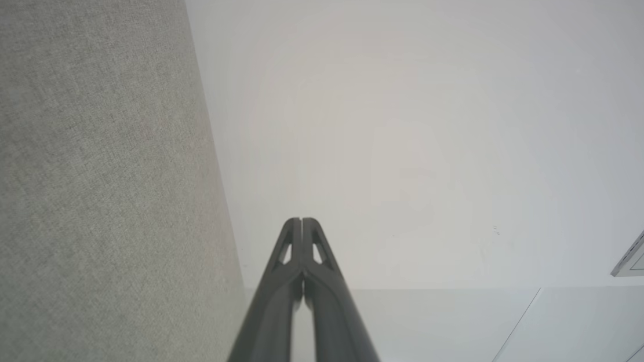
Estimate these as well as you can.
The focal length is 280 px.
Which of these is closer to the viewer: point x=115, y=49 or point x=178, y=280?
point x=115, y=49
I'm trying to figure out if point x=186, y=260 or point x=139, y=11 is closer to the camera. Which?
point x=139, y=11
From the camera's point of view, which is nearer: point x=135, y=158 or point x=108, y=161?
point x=108, y=161
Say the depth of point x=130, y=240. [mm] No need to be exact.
approx. 193 mm
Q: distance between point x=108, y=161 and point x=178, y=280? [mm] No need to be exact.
approx. 136 mm
